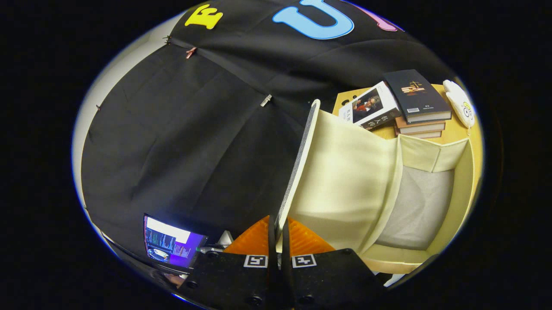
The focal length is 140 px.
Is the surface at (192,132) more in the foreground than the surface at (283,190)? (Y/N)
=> Y
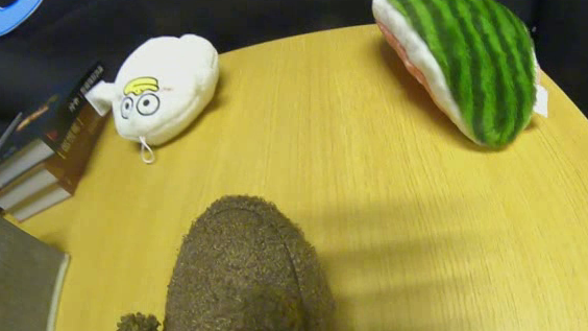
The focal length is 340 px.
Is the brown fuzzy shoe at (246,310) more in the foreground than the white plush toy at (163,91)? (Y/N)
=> Y
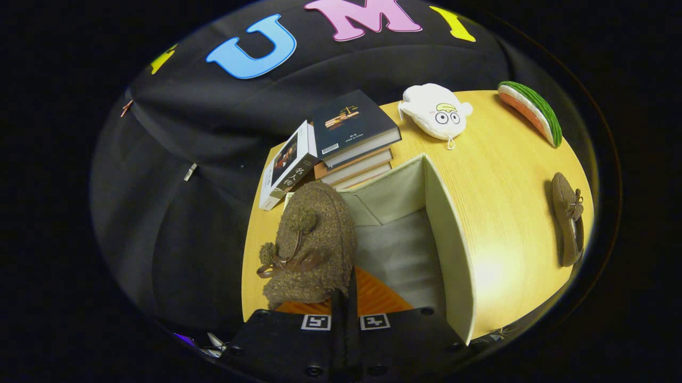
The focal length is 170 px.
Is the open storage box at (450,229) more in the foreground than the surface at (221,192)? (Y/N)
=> Y
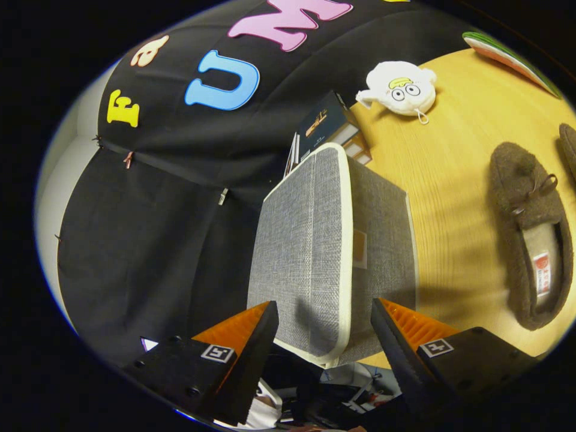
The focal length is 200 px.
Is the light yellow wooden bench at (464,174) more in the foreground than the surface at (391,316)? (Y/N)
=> N
